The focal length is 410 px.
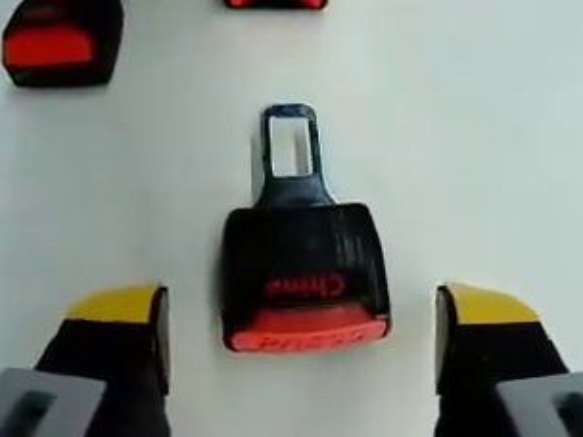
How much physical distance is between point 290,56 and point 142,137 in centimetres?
7.3

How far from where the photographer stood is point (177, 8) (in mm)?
170

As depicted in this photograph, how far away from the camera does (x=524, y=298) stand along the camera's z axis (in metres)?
0.145

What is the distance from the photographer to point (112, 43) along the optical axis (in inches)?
5.65

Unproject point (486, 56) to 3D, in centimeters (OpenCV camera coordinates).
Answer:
(10.1, -7.7, 17.8)

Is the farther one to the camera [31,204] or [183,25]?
[183,25]

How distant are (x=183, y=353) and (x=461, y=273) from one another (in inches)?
4.12

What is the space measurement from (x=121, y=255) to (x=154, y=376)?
65 millimetres

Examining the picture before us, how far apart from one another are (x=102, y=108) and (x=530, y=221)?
0.189 metres

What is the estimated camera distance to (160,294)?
102 millimetres

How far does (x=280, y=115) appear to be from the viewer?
154 mm

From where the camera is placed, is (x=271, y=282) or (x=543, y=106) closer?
(x=271, y=282)

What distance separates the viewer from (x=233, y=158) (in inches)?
5.97

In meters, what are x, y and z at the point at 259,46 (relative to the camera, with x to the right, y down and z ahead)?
(-0.014, -0.075, 0.167)

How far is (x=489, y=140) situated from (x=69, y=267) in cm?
18.0

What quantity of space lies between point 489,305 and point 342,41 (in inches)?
5.26

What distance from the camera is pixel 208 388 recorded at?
0.422 feet

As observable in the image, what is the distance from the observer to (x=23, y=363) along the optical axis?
12.2cm

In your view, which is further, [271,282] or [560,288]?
[560,288]

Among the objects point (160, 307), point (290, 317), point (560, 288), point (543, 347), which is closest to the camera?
point (543, 347)

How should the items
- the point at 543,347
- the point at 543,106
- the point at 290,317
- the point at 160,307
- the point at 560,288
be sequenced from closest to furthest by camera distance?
the point at 543,347 → the point at 160,307 → the point at 290,317 → the point at 560,288 → the point at 543,106

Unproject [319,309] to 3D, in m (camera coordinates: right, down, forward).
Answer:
(0.008, 0.027, 0.119)

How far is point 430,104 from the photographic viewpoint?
0.166 meters
